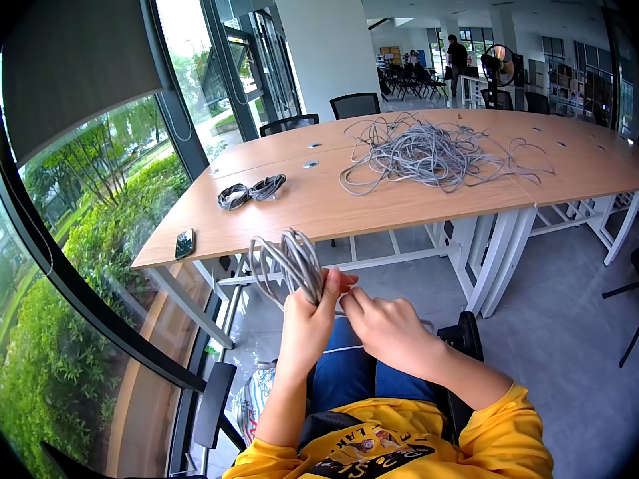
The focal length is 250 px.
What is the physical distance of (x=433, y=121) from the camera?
113.2 centimetres

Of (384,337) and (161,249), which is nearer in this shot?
(384,337)

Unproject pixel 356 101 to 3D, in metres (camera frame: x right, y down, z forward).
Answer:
(0.342, -1.297, 2.038)

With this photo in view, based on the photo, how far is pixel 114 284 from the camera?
105.1 cm

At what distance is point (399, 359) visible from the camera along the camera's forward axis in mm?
229

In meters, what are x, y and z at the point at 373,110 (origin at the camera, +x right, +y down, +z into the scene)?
(0.513, -1.247, 2.107)

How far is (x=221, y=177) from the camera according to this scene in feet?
3.807

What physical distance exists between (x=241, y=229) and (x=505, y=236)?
0.899 m

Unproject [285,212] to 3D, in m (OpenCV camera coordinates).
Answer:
(-0.105, -0.083, 0.750)

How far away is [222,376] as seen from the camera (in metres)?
0.487

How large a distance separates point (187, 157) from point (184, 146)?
7.9 centimetres

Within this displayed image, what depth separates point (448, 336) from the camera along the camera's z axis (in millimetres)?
484

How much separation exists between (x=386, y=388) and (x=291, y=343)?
0.409 meters

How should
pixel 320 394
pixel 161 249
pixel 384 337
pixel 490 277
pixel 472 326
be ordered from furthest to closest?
pixel 490 277, pixel 161 249, pixel 320 394, pixel 472 326, pixel 384 337

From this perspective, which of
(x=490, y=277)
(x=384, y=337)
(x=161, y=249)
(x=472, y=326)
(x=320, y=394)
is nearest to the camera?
(x=384, y=337)

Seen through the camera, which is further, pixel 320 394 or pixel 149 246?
pixel 149 246

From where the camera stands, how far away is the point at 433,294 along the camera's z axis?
133.4cm

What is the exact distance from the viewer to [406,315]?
0.799ft

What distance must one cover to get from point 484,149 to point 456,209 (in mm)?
452

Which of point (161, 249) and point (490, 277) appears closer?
point (161, 249)

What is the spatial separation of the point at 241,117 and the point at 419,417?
2656mm

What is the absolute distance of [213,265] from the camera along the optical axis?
3.868ft

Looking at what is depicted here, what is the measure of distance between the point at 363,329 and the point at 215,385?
451 mm
